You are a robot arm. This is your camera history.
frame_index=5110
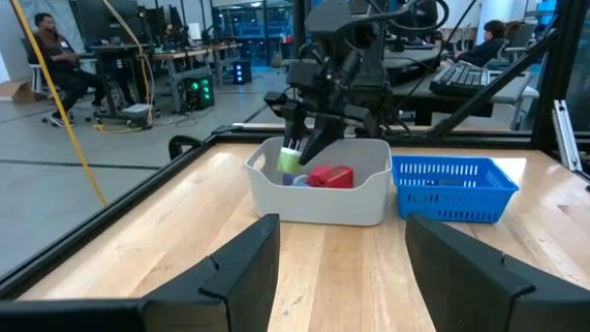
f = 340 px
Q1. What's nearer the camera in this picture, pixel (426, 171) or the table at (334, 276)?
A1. The table at (334, 276).

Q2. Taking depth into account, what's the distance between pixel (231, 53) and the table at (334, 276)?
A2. 5242 mm.

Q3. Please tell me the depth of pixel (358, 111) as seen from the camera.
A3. 461 mm.

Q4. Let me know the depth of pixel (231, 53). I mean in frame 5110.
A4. 5162 mm.

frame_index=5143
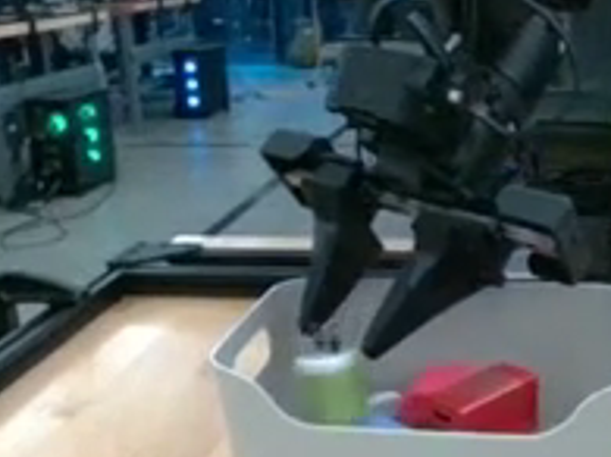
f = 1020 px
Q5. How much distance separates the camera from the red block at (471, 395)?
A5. 484 mm.

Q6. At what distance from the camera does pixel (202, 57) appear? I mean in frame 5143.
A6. 5382 mm.

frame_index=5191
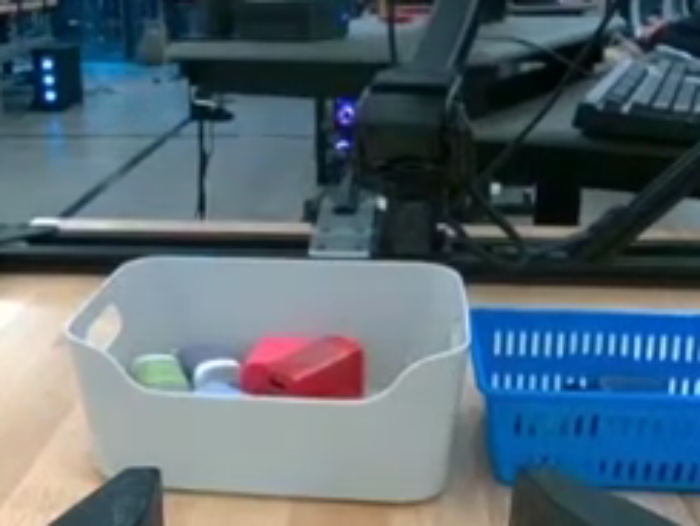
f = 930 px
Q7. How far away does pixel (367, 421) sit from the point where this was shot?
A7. 422 mm.

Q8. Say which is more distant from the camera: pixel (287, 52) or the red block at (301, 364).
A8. Pixel (287, 52).

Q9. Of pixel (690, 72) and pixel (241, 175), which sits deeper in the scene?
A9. Pixel (241, 175).

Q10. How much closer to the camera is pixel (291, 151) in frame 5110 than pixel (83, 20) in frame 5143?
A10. 4349 mm.

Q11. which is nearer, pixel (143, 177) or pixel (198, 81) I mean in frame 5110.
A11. Pixel (143, 177).

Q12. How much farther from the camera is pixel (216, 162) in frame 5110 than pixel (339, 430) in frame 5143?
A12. 259 mm.

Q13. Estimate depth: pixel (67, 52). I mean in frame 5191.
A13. 5115 mm.

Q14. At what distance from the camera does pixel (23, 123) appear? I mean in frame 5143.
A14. 4723 mm.

